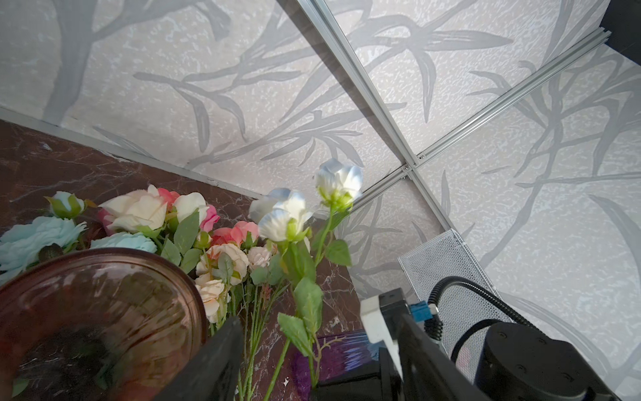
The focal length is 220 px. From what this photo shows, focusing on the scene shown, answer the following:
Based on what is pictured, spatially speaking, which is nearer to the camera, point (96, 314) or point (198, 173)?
point (96, 314)

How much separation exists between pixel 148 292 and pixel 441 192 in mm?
829

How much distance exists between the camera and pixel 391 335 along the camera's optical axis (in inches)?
8.07

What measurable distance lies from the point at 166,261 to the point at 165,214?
0.219 m

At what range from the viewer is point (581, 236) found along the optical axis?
57.0 cm

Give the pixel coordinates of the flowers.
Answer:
[139, 211]

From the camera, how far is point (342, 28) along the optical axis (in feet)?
1.297

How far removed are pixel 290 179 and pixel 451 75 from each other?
19.71 inches

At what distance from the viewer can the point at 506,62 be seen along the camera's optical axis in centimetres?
59.9

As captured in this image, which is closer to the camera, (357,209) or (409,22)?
(409,22)

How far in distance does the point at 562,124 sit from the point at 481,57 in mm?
322

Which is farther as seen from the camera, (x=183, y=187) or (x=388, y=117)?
(x=388, y=117)

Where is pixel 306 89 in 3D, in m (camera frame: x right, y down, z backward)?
(-0.027, -0.214, -0.467)

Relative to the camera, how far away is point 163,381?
0.134 metres

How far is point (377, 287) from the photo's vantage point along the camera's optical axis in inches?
32.69

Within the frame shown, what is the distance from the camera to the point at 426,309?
21.0 cm

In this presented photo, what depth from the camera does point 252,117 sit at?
473 mm

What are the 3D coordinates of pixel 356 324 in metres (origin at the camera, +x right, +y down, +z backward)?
(0.113, 0.357, -0.691)
